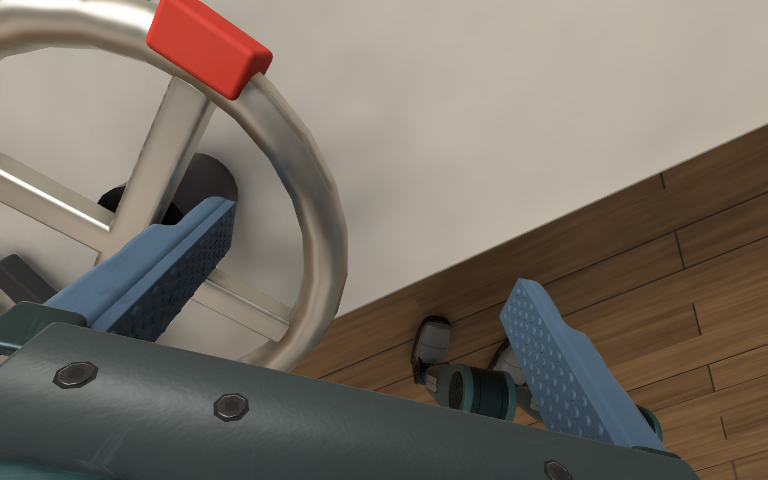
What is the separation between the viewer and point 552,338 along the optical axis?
122 mm

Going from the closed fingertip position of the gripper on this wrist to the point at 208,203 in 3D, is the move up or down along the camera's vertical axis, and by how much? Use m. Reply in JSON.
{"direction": "up", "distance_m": 0.021}

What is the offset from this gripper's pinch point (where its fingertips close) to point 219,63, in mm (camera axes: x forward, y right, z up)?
(-50, -40, 55)

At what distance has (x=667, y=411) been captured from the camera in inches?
51.40

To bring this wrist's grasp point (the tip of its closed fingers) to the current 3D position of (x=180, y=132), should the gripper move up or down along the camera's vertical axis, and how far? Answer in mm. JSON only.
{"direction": "up", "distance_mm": 41}

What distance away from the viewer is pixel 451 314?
1142 mm

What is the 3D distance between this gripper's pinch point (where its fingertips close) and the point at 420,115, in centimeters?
7.2

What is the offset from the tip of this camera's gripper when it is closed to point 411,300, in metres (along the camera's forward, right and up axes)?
(0.970, 0.082, -0.165)

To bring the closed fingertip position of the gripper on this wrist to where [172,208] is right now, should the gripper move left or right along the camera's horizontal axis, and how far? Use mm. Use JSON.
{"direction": "left", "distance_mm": 74}

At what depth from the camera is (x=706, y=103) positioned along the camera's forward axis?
173mm

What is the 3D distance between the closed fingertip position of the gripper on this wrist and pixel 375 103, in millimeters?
73

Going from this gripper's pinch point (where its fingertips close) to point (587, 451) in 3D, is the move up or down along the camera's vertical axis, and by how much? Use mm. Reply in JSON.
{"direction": "down", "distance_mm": 27}

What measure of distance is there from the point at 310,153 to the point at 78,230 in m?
0.084

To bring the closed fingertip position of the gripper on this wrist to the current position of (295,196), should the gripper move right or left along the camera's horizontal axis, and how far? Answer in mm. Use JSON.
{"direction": "left", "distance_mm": 25}

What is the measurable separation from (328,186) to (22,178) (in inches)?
3.84

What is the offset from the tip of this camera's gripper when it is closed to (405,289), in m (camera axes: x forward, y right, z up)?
(0.954, 0.064, -0.131)

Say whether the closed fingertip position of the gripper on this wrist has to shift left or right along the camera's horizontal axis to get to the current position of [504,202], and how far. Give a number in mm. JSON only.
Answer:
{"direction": "right", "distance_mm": 63}

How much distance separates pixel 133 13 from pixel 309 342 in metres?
0.114

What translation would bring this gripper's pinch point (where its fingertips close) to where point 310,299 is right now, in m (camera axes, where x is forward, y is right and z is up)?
(-0.014, -0.023, -0.012)

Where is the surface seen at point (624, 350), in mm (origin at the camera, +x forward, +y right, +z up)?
(1194, 735, -338)
